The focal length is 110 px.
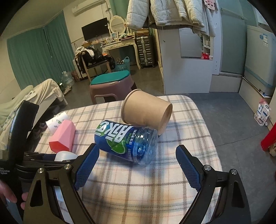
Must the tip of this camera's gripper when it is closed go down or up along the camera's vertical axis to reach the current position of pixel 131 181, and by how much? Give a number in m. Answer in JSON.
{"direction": "down", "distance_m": 0.084}

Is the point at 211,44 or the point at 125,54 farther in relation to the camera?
the point at 125,54

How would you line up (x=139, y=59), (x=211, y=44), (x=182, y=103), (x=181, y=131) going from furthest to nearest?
(x=139, y=59), (x=211, y=44), (x=182, y=103), (x=181, y=131)

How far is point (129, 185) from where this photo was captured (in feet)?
0.540

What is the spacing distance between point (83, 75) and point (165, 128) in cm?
287.1

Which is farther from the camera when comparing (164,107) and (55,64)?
(55,64)

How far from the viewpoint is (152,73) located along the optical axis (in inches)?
73.78

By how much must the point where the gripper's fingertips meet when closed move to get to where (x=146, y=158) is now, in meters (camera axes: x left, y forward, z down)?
(-0.012, 0.039, 0.036)

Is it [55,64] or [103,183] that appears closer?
[103,183]

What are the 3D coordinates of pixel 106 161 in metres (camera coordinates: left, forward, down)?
(0.069, 0.208, 0.100)

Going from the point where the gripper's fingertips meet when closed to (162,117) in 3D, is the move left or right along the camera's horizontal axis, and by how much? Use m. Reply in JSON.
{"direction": "right", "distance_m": 0.042}

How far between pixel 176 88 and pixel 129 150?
47.00 inches

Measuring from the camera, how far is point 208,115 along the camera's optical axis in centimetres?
90.5

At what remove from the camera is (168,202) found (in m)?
0.126

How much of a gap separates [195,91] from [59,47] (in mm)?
3858

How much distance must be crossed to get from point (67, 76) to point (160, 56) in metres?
2.360

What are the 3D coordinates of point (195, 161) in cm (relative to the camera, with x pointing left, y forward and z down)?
(-5.0, 7.6, 3.9)

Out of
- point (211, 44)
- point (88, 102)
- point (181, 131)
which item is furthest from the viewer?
point (88, 102)

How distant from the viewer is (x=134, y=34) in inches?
70.34

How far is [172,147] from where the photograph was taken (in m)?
0.207

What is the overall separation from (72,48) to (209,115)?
3566 millimetres

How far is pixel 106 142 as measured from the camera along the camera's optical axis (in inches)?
7.09

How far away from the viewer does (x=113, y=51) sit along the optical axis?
2.100 meters

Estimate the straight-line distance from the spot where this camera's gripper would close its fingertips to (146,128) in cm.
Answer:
5.0

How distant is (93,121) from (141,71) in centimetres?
197.5

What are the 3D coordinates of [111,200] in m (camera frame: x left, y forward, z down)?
(0.048, 0.143, 0.153)

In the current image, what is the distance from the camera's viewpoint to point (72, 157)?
168 millimetres
